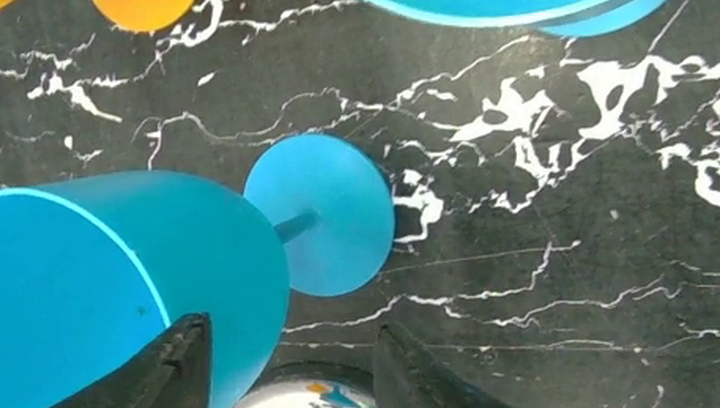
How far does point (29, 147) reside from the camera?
0.368 m

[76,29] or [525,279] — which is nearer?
[525,279]

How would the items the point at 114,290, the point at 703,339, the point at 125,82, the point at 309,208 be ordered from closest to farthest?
the point at 114,290 → the point at 703,339 → the point at 309,208 → the point at 125,82

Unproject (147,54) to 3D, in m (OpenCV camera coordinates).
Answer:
(-0.103, -0.072, 0.327)

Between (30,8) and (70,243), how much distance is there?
0.212 m

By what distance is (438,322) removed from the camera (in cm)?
29.9

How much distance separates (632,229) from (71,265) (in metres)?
0.199

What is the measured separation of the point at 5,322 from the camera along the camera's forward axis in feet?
0.604

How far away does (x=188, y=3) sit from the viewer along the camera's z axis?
1.023ft

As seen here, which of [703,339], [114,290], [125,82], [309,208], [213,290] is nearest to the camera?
[213,290]

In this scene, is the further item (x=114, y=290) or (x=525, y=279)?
(x=525, y=279)

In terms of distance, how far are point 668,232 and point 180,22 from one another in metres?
0.226

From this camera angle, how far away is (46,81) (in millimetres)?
354

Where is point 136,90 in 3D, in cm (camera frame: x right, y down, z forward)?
(-11.1, -5.6, 33.4)

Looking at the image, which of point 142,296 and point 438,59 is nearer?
point 142,296

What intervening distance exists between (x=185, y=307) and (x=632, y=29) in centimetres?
18.8

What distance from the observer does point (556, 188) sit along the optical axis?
27.1cm

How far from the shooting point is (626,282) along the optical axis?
26.8 centimetres

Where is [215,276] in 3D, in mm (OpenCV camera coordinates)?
(-36, 18, 166)

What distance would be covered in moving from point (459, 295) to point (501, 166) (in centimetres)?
5.8

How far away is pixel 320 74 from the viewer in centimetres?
29.7

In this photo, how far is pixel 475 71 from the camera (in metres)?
0.274

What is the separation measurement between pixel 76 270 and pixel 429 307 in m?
0.156
